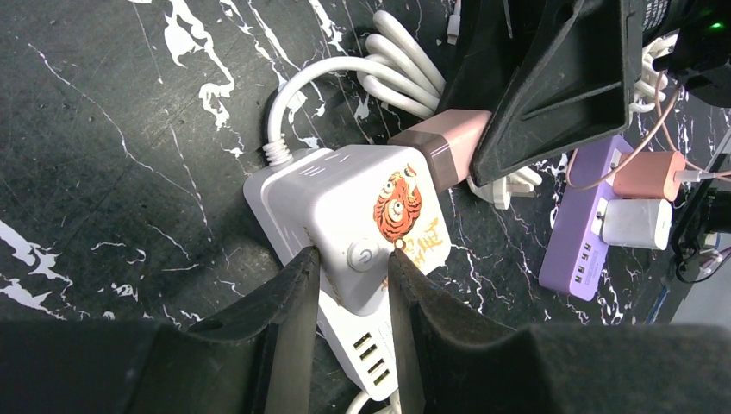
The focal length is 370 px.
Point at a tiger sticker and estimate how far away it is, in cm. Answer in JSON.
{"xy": [396, 209], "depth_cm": 14.8}
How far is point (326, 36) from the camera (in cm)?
22.2
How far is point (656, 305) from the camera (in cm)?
50.9
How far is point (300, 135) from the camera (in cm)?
22.0
